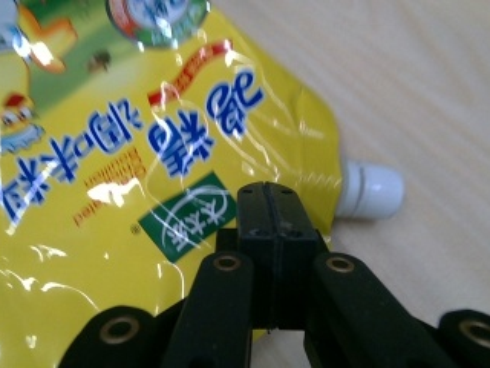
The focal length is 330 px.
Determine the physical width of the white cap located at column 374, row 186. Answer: I'd estimate 2.0 centimeters.
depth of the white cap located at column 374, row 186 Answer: 11.5 centimeters or so.
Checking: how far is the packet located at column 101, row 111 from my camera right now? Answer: 12.4 centimeters from the camera.
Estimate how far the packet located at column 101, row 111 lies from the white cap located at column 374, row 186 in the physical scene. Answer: Somewhere around 10.2 centimeters.
